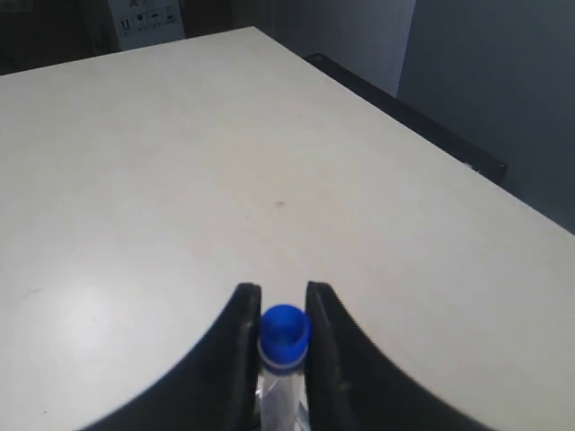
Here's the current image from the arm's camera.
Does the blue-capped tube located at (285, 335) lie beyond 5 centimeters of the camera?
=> Yes.
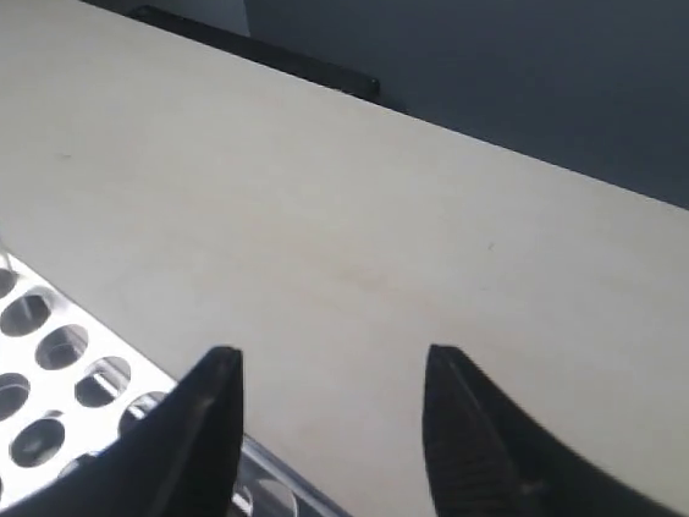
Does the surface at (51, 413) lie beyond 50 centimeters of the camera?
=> No.
